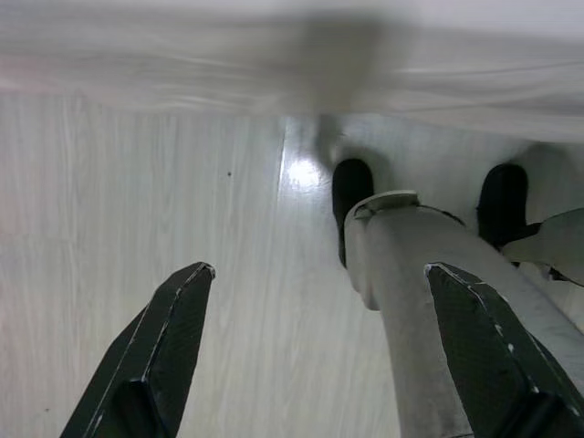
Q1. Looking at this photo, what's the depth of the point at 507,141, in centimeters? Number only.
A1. 60

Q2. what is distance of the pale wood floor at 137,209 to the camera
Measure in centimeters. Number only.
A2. 67

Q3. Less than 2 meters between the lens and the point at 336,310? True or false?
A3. True

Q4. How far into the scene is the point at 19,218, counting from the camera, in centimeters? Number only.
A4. 69

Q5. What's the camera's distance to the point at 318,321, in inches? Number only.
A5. 28

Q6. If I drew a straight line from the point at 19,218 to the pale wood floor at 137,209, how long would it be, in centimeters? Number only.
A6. 23

